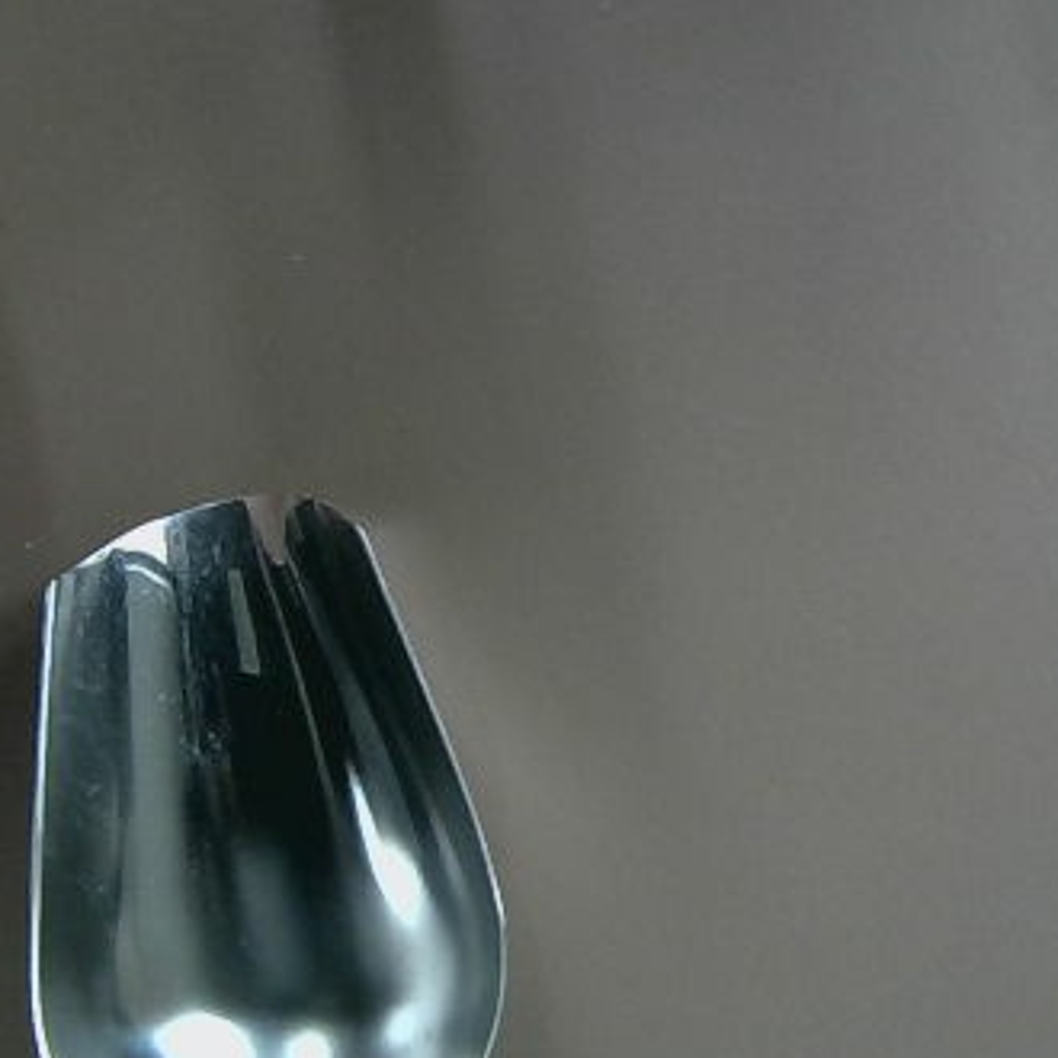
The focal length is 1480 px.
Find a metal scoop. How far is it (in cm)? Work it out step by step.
Position in the image: (267, 931)
Edges: (33, 913), (501, 913)
Apparent size = 501 − 33 = 468 px
True size ≈ 9.7 cm
Depth = focal length × true size / apparent size = 1480 × 9.7 / 468 = 30.7 cm
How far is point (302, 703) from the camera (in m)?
0.322
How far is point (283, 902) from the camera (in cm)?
31.7
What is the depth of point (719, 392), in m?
0.335
